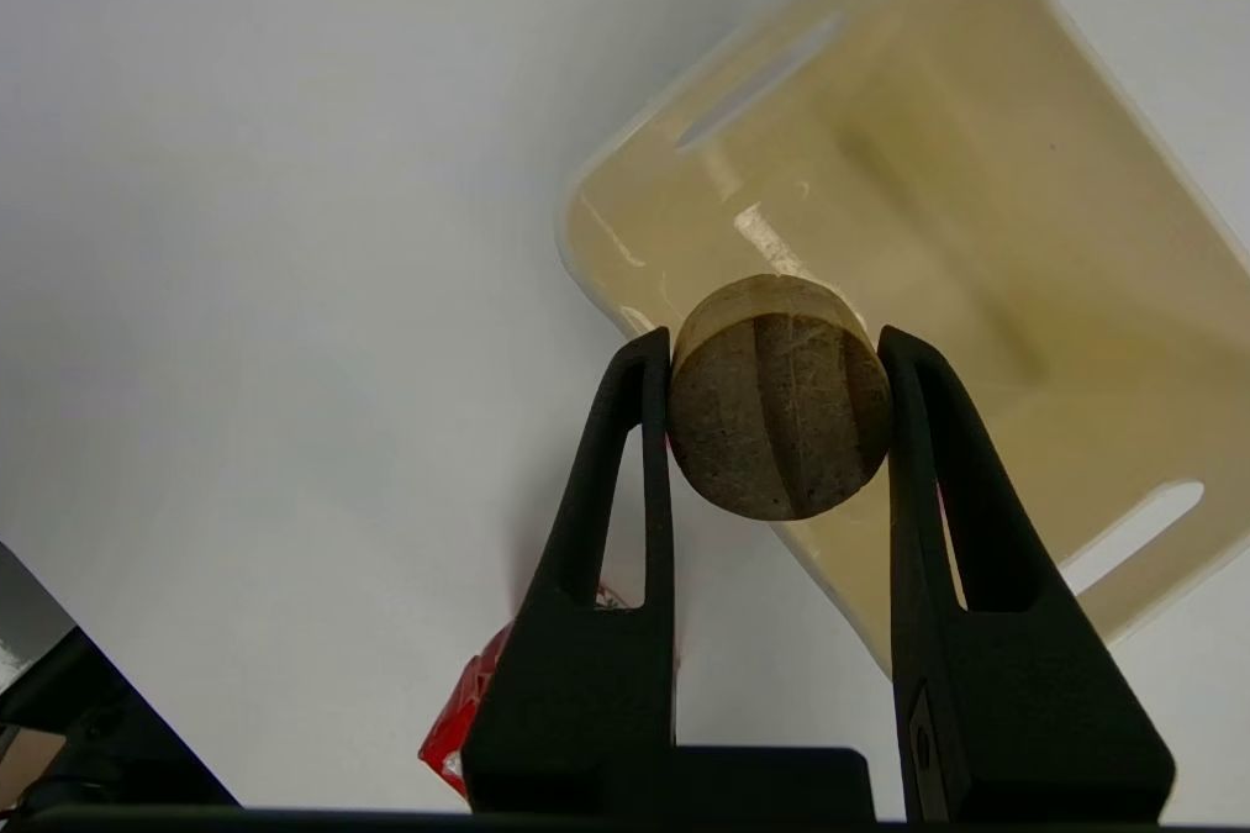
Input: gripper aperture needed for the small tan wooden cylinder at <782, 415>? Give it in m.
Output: 0.031
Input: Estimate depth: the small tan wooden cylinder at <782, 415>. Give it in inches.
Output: 4.4
